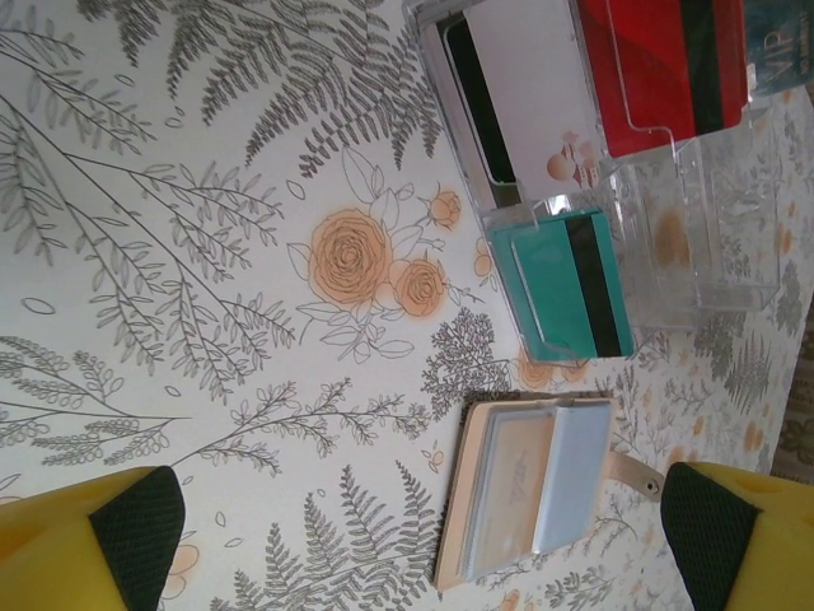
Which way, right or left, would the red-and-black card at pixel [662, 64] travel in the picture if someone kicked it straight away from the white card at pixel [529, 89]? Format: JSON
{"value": "right"}
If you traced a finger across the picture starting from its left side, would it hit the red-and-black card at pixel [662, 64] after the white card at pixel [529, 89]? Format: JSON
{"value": "yes"}
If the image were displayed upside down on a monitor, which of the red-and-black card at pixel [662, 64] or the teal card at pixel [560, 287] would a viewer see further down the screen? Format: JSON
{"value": "the red-and-black card"}
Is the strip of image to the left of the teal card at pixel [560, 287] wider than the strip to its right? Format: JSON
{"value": "yes"}
